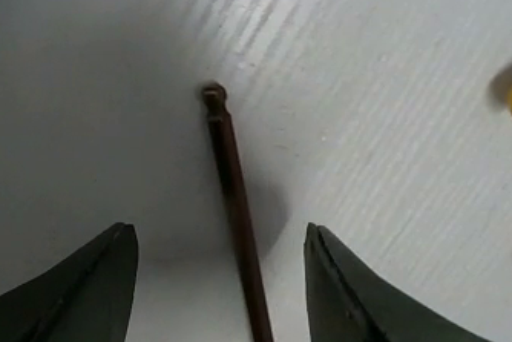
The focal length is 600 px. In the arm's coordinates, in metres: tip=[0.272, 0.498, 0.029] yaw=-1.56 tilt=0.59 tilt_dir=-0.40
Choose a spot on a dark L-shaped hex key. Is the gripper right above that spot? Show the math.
Dark L-shaped hex key: at (252, 270)
Going straight down, the gripper lands at: (212, 223)
Offset right in the picture ≈ 0.011 m
Offset up in the picture ≈ -0.015 m
Picture right, in the arm's axes = (cos(yaw), sin(yaw)) = (cos(-1.56), sin(-1.56)) = (0.011, -1.000)
Picture up, in the arm's axes = (-sin(yaw), cos(yaw)) = (1.000, 0.011)
Move = offset right × picture right + offset up × picture up = 0.011 × (0.011, -1.000) + (-0.015) × (1.000, 0.011) = (-0.015, -0.011) m
New position = tip + move = (0.272, 0.498) + (-0.015, -0.011) = (0.257, 0.487) m
Distance to move = √((-0.015)² + (-0.011)²) = 0.019 m
Lined up (within 0.02 m)? 0.019 < 0.02, so yes
